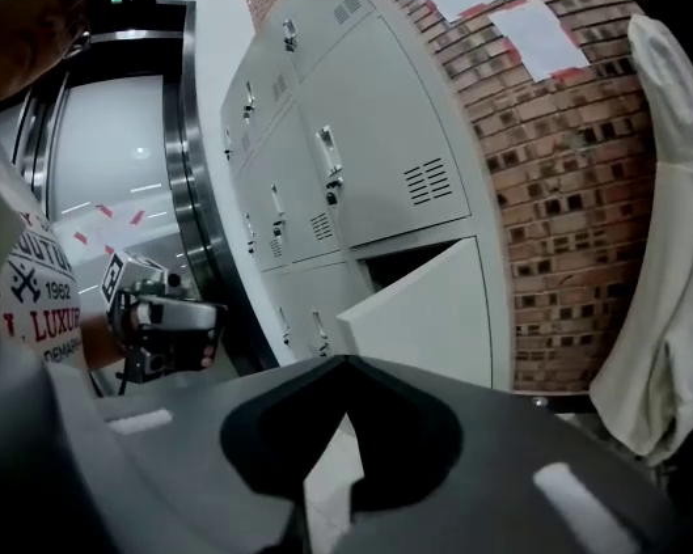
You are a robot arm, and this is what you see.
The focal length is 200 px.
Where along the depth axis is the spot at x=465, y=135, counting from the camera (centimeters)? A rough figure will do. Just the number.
22
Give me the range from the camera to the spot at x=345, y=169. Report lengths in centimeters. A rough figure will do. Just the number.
38
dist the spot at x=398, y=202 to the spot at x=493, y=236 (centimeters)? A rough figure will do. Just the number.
17
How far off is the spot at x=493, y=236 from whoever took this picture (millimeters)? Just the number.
248
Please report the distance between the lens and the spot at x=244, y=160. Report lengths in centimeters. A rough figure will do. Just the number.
67
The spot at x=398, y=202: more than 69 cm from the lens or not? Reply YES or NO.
NO.
